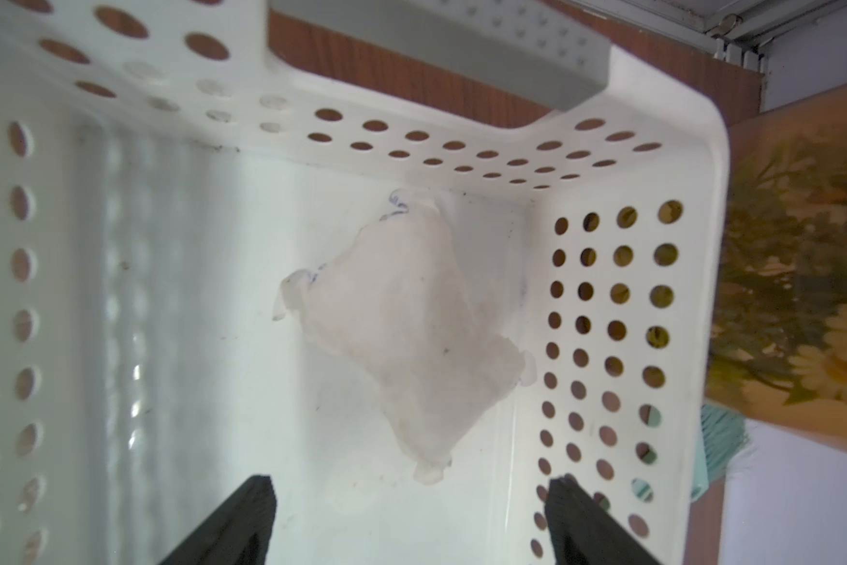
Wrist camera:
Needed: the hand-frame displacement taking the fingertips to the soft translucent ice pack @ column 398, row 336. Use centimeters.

0.4 to the left / 2.8 up / 3.0 forward

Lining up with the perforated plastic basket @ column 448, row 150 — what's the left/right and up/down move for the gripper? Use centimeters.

1.4 to the right / 8.0 up

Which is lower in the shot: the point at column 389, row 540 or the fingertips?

the point at column 389, row 540

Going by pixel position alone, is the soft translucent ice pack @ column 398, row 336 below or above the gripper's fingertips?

above

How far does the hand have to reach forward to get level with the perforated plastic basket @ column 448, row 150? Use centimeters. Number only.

6.5

